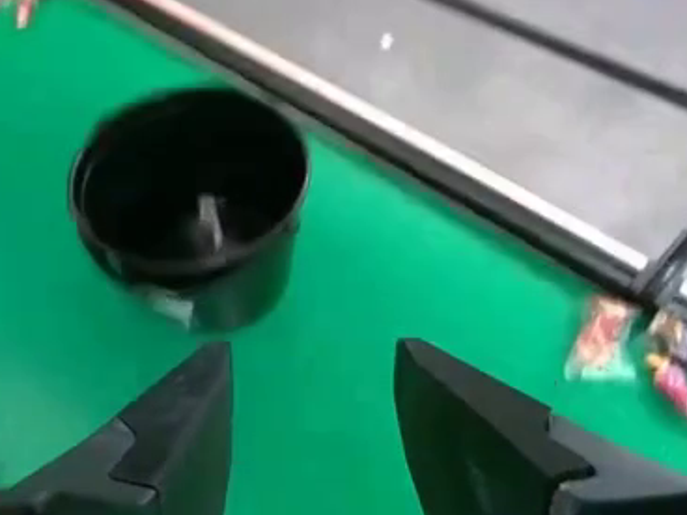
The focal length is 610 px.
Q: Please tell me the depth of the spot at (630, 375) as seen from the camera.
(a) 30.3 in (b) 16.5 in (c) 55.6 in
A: b
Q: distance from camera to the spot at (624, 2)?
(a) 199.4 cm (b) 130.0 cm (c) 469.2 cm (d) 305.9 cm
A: a
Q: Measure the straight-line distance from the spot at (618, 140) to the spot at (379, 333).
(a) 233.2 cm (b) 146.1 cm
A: b
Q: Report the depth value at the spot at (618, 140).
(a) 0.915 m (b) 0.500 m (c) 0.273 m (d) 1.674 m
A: d
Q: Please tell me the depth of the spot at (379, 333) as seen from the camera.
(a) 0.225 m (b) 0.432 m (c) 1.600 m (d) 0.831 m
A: b
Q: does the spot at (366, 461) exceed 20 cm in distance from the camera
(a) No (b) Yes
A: b
